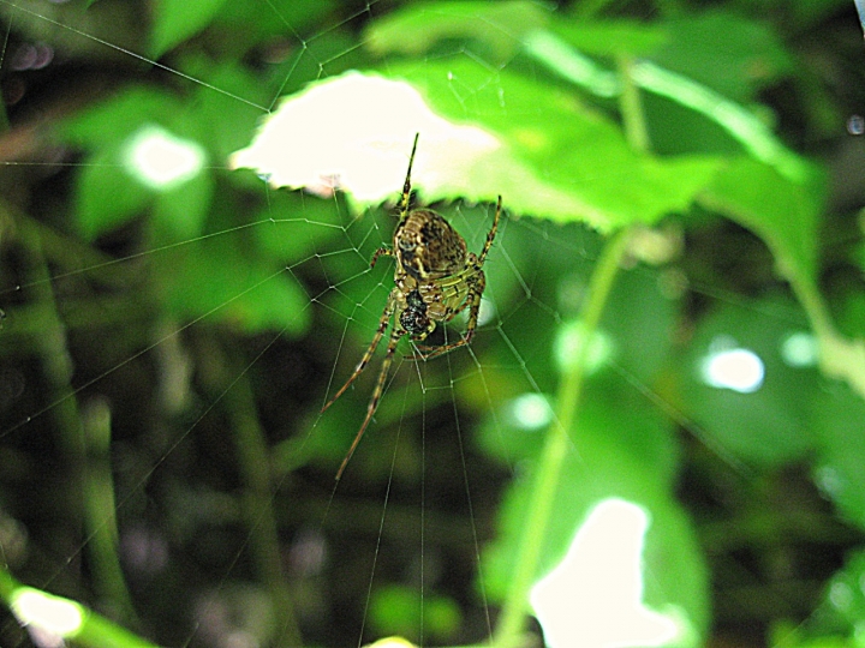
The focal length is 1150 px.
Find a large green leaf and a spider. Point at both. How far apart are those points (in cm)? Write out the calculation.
Large green leaf: at (554, 149), depth ≈ 8.1 cm
Spider: at (423, 289), depth ≈ 9.5 cm
Gap in the image plane ≈ 1.3 cm
Depth gap = 9.5 - 8.1 = 1.4 cm
Total distance = √(gap in the image plane² + depth gap²) = √(1.3² + 1.4²) = 1.9 cm
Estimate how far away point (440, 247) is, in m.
0.093
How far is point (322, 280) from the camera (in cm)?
9.6
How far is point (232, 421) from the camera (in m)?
0.112
